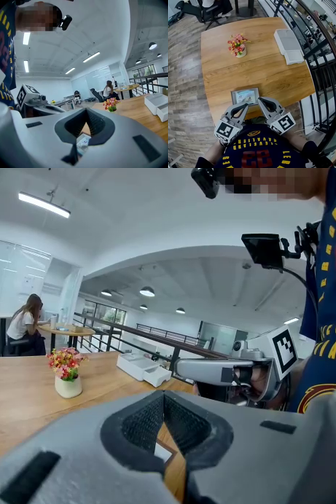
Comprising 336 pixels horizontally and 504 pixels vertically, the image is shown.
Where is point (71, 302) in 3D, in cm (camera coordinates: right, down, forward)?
(-280.6, -100.1, 249.5)

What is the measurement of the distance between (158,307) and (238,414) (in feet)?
23.352

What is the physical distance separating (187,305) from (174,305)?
84.3 cm

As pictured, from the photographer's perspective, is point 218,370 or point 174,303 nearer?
point 218,370

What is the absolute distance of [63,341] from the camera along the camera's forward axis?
251.7 centimetres

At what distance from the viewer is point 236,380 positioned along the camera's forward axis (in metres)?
0.126

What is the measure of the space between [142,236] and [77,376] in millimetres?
2359

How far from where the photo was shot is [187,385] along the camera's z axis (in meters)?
0.720

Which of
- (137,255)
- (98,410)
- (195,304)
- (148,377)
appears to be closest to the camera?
(98,410)

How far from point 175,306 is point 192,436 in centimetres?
679.6

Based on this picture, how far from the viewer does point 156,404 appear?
0.092 meters

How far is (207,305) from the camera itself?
6080mm

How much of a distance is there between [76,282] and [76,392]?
11.767 ft

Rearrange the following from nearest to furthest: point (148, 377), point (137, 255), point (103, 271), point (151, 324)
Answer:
point (148, 377) < point (137, 255) < point (103, 271) < point (151, 324)

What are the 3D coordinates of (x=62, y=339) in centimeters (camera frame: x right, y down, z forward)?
(-321.5, 8.3, 253.1)

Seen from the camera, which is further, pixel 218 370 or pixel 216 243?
pixel 216 243

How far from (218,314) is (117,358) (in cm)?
618.3

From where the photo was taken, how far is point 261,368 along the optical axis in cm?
13.3

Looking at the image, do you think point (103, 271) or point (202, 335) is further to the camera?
point (202, 335)

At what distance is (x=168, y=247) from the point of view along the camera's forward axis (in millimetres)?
1296

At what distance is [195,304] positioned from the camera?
6230mm

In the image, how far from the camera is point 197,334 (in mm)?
6505

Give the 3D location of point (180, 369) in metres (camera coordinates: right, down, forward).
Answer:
(0.016, 0.043, 0.138)
